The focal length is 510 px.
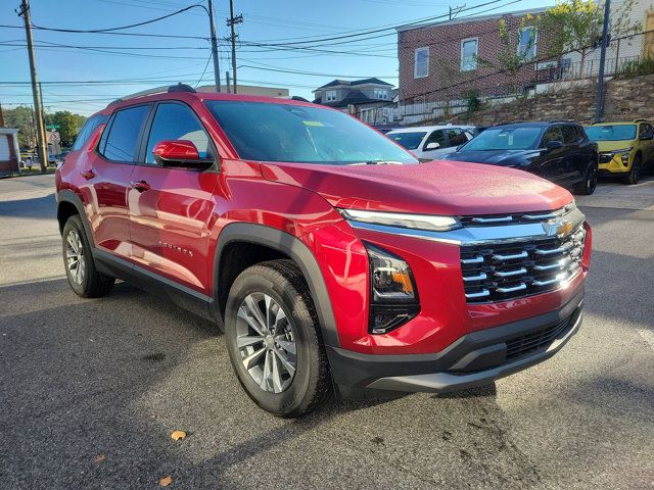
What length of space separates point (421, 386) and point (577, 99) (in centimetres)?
2131

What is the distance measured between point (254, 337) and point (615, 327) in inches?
115

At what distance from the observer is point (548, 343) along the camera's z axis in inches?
103

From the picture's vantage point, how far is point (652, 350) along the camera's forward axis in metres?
3.58

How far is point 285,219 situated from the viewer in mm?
2553

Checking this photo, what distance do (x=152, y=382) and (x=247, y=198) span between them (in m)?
1.38

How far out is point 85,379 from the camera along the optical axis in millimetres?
3289

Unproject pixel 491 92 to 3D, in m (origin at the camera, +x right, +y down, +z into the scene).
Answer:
(8.57, -7.98, 26.69)

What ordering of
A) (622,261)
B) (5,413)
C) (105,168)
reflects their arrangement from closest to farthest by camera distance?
(5,413) → (105,168) → (622,261)

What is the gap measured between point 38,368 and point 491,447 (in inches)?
116

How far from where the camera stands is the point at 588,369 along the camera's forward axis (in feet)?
10.9

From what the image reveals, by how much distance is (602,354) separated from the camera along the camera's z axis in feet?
11.6

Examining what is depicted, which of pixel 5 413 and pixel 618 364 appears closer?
pixel 5 413

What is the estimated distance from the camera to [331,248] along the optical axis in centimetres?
233

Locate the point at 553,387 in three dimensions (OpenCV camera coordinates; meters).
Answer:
(1.37, 0.86, 3.09)

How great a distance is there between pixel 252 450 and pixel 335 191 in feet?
4.36

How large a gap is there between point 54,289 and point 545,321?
16.3 ft

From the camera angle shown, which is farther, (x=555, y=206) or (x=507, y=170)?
(x=507, y=170)

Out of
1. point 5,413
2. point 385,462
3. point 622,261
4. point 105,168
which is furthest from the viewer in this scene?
point 622,261

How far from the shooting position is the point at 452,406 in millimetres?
2895

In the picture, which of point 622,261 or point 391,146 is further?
point 622,261

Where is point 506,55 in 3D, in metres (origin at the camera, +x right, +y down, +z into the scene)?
(9.23, -9.75, 26.28)

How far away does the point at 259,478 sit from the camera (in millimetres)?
2297
